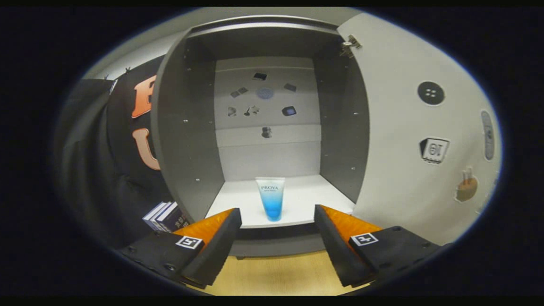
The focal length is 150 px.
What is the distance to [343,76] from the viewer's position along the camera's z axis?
0.32m

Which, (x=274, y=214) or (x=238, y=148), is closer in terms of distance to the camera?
(x=274, y=214)

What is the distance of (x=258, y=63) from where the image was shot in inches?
19.25

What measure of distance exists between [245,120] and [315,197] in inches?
14.48

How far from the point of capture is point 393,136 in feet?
0.63

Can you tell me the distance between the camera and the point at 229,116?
1.703ft

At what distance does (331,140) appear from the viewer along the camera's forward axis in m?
0.46

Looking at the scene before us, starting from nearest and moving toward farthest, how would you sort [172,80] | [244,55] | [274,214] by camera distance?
[172,80] → [274,214] → [244,55]

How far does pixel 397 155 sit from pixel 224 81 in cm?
57.0

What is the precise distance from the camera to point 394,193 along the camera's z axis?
19.0cm

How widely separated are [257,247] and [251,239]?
0.159ft

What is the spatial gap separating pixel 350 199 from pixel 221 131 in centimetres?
48.0

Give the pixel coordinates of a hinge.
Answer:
(351,43)

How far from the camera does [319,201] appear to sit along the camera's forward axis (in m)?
0.38

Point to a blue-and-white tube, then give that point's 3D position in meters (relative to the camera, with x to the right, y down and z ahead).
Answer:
[271,199], at (-0.002, 0.103, 0.289)

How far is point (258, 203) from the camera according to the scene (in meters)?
0.40

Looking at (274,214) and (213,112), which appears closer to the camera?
(274,214)

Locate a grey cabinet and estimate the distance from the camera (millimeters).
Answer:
(188,137), 317 millimeters

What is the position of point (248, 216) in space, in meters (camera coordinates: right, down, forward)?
(-0.058, 0.173, 0.335)

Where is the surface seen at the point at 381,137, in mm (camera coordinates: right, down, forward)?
(191, -34, 220)
